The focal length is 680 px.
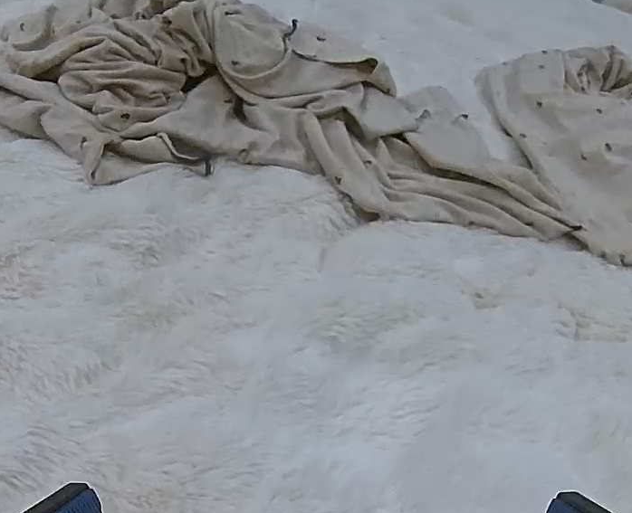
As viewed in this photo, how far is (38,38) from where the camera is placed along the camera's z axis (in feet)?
1.544

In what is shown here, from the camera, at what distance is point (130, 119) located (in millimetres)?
478

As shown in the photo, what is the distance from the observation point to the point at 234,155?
49.0 cm

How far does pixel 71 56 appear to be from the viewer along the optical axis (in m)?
0.477

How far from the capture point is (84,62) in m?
0.478

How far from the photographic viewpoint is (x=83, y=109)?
474 millimetres
